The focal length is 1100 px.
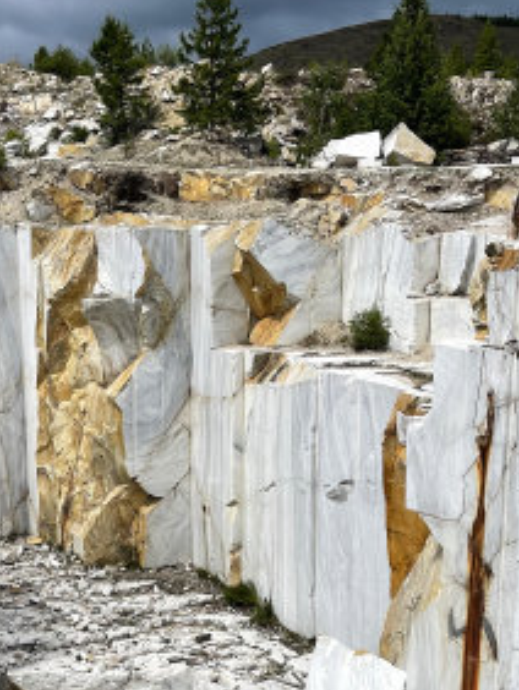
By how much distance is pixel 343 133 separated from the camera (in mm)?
18268

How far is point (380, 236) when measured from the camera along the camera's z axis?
863 cm

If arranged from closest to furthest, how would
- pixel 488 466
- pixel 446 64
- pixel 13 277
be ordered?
pixel 488 466, pixel 13 277, pixel 446 64

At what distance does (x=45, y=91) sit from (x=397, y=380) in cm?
1544

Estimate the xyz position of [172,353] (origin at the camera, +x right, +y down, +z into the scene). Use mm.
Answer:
(-753, 77, 9532)

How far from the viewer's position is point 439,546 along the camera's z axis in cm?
605

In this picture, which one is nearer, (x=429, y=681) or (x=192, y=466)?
(x=429, y=681)

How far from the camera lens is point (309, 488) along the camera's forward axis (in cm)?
769

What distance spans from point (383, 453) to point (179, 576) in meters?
3.36

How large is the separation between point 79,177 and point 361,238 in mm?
3789

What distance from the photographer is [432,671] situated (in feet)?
19.8

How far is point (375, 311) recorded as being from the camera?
8470 mm

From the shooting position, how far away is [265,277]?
9.07 m

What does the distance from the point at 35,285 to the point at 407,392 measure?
492 cm

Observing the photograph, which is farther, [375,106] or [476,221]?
[375,106]

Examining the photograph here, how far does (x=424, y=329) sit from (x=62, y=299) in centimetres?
352

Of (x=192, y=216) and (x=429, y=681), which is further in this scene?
(x=192, y=216)

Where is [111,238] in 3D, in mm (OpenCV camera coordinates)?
(-1279, -908, 9561)

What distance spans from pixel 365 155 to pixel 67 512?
6.45m

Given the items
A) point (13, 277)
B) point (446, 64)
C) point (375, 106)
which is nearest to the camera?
point (13, 277)

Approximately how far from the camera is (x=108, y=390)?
9.60 m

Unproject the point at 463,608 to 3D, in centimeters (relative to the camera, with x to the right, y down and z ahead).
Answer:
(107, 138, 577)

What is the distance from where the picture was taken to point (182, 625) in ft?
27.4
